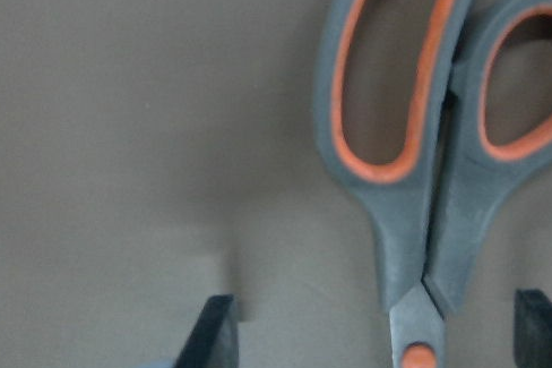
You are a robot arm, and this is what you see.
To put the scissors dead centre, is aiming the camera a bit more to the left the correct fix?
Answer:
no
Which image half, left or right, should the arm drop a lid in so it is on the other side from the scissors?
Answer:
left
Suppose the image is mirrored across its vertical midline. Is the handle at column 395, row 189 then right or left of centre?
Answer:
left
